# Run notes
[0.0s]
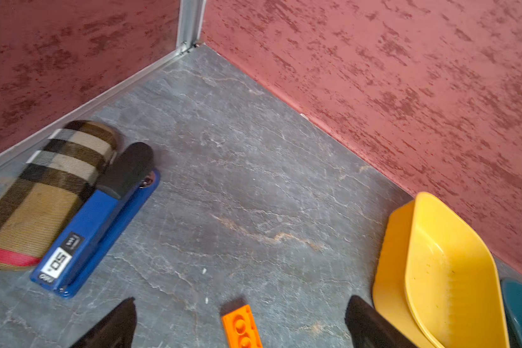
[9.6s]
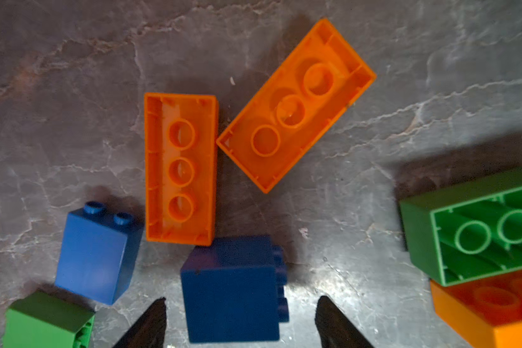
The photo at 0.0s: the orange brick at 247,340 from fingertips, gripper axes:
0.8 centimeters to the right, 14.7 centimeters down, 7.1 centimeters forward
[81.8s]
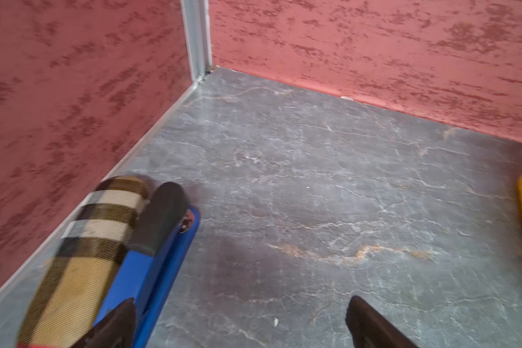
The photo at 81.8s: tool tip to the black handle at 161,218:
11.2 centimeters
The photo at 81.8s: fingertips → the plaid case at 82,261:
15.5 centimeters
